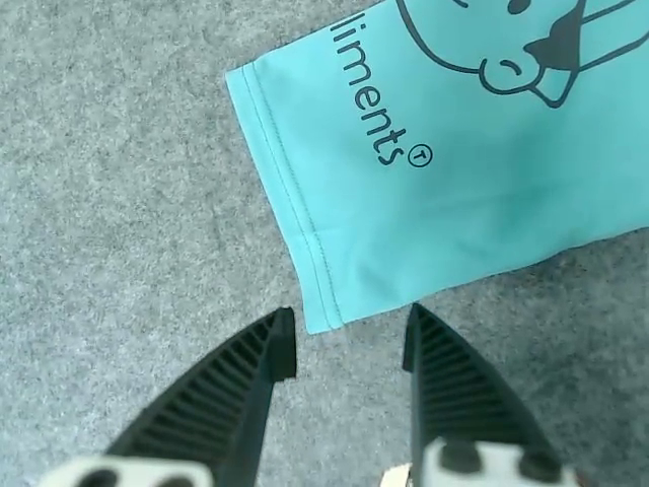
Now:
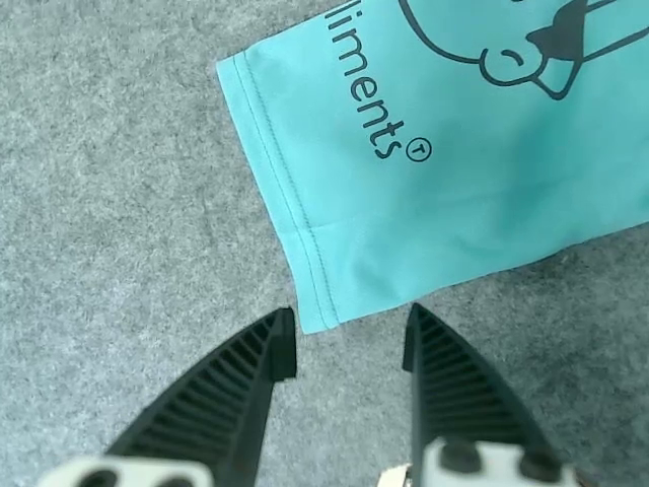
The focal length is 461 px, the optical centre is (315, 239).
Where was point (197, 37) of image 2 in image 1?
[207, 48]
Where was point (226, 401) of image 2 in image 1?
on the gripper
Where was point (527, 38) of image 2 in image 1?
[525, 48]
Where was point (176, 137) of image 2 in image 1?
[187, 144]
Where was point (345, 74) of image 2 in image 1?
[349, 84]
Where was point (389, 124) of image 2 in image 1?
[392, 131]
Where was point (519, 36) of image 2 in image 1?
[517, 46]
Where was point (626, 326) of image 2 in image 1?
[623, 328]
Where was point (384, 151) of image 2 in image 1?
[387, 158]
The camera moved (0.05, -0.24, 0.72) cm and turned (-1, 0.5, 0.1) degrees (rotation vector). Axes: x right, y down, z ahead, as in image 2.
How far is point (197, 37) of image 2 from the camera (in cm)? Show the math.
Match in image 1: (207, 48)
Lens distortion: small
Without the rotation = (207, 48) rotated by (1, -0.5, -0.1) degrees = (202, 38)
Parallax in x = 202 - 197 = 5 px, too small to triangulate
Depth by eye: about 22.2 cm
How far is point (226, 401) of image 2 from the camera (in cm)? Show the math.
Match in image 1: it moves with the camera, so can't triangulate
Depth by eye: about 9.5 cm
